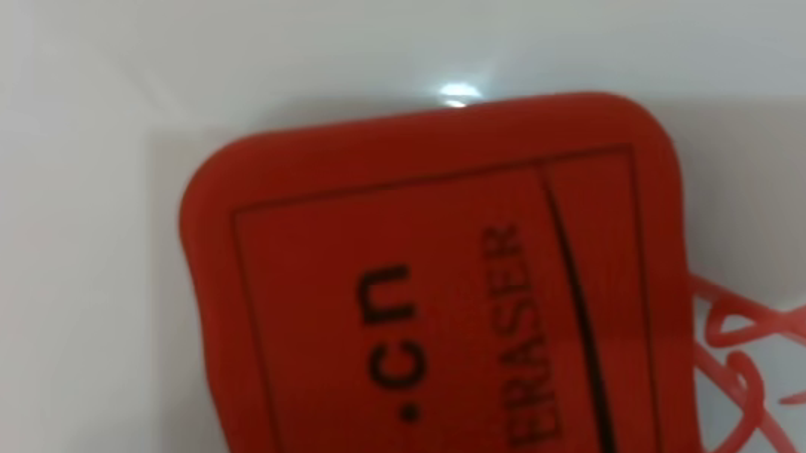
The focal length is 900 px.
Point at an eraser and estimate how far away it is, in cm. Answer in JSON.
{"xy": [443, 401], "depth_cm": 10.6}
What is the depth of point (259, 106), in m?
0.129
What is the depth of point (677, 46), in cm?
13.2
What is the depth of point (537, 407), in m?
0.107
